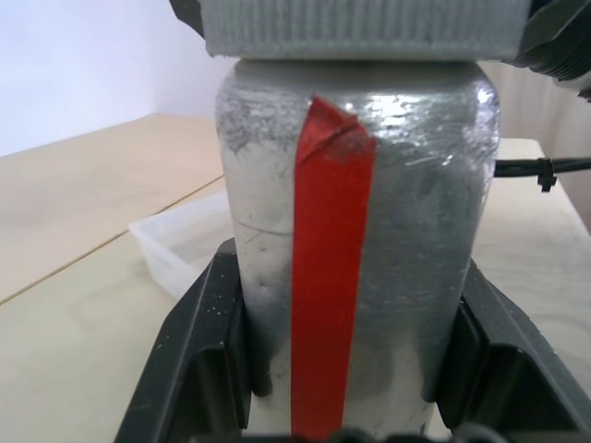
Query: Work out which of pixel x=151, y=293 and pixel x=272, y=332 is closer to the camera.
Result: Pixel x=272, y=332
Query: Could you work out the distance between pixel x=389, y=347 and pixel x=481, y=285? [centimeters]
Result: About 2.4cm
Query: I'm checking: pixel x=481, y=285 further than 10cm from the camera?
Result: Nope
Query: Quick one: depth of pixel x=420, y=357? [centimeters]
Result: About 6.4cm
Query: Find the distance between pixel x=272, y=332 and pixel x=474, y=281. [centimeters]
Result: About 4.1cm
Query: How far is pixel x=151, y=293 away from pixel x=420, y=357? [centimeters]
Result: About 22.2cm
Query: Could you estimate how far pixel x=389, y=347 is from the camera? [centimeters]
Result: About 6.1cm
